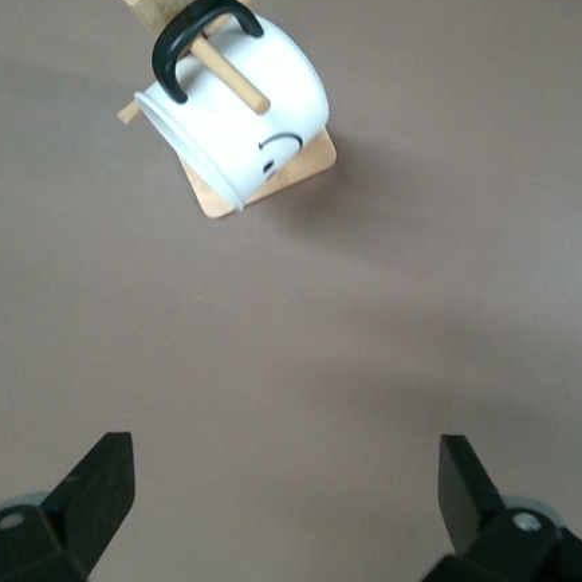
**tool tip to the white cup at x=236, y=146, distance please
Tell me briefly.**
The fingertips are 188 millimeters from the white cup at x=236, y=146.

